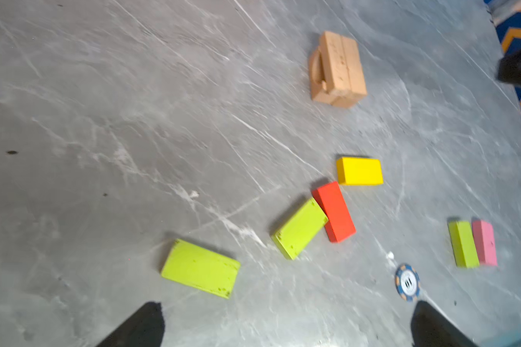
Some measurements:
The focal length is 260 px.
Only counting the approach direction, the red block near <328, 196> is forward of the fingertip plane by 0.188 m.
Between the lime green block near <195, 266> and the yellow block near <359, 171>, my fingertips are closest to the lime green block.
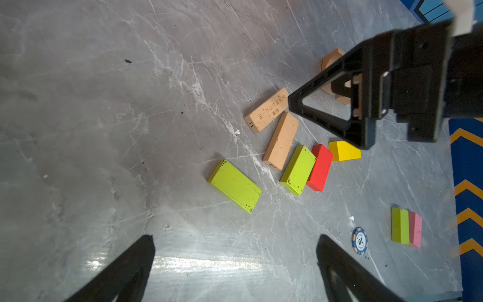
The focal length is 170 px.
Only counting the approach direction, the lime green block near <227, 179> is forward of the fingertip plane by 0.093 m.
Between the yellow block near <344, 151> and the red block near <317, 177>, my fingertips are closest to the red block.
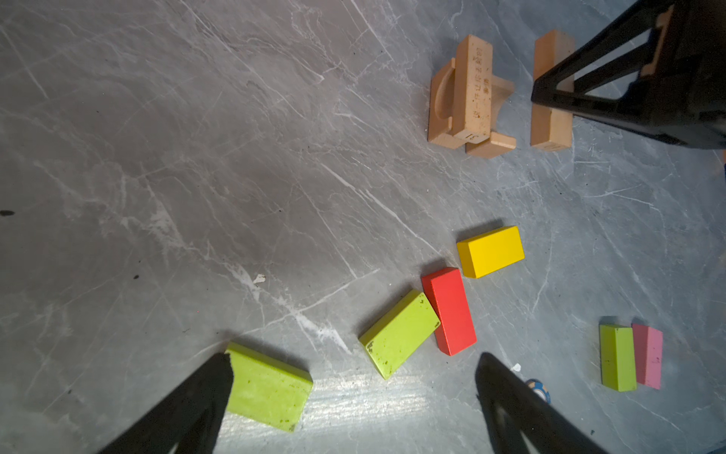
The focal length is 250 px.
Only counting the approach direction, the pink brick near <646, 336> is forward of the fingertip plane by 0.138 m.
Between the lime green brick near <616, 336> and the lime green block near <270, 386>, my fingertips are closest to the lime green block.
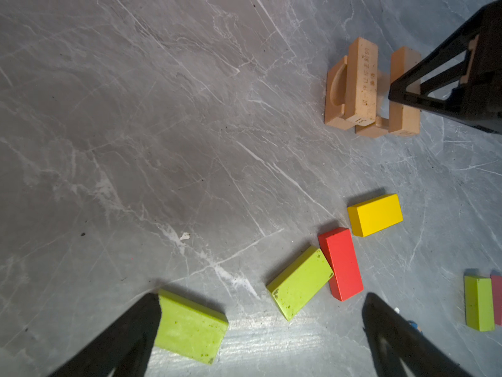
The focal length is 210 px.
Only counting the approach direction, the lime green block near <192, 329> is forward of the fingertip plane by 0.037 m.
